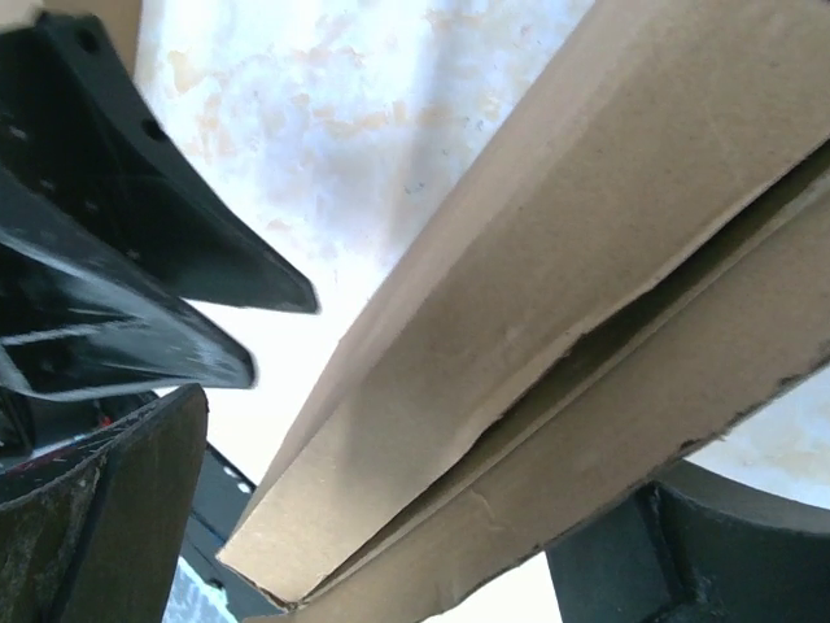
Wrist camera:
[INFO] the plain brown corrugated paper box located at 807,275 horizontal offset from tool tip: 4.9cm right
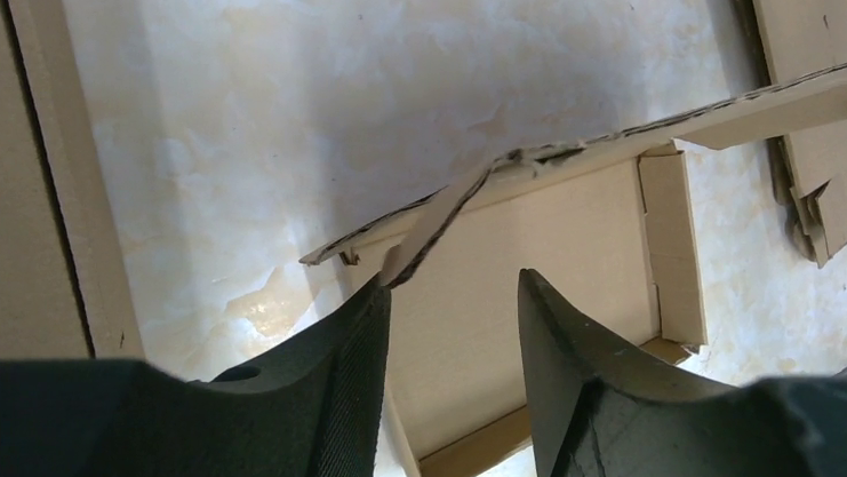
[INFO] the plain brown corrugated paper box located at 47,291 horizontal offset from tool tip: 12.1cm left
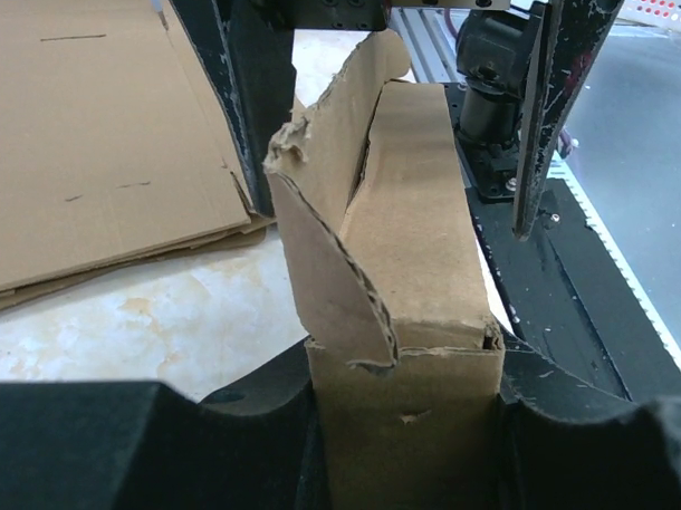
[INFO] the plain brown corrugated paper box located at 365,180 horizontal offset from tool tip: 1.2cm left
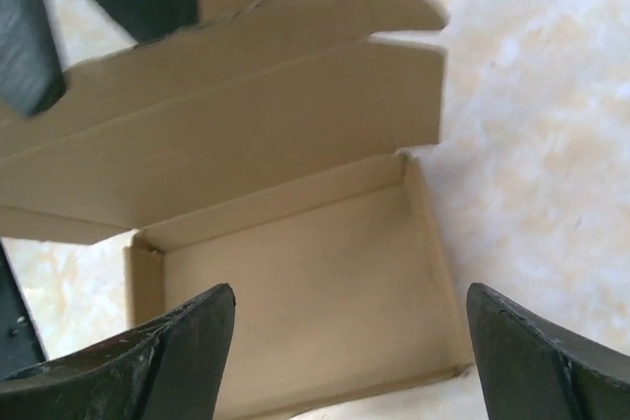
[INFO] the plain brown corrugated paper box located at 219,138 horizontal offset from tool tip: 5.9cm left
